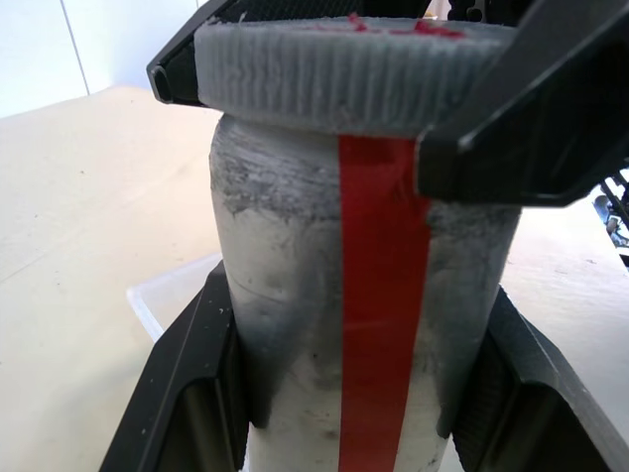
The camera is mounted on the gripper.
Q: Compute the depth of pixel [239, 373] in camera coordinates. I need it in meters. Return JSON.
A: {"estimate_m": 0.068}
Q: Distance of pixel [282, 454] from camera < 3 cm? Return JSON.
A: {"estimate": false}
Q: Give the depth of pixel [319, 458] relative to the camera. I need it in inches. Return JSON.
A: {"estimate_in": 2.7}
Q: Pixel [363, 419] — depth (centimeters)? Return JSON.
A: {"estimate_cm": 6.3}
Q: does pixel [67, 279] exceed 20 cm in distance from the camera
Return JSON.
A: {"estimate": true}
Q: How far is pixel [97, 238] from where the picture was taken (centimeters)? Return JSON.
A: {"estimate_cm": 31.8}
